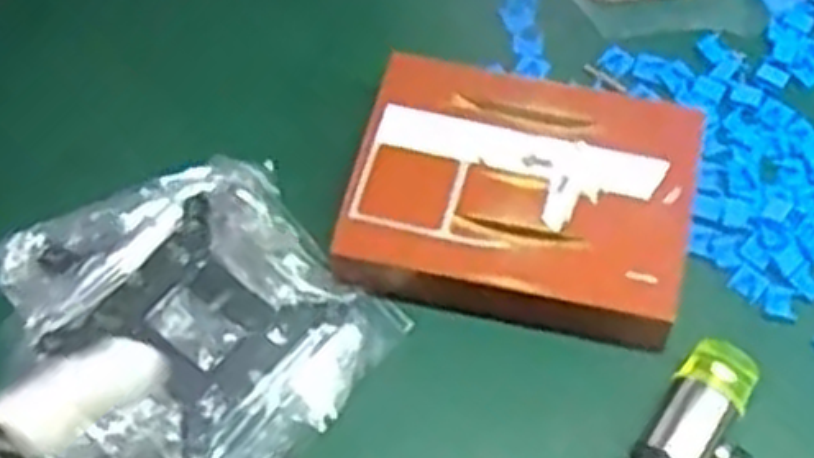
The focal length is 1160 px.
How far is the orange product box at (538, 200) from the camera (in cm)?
48.5
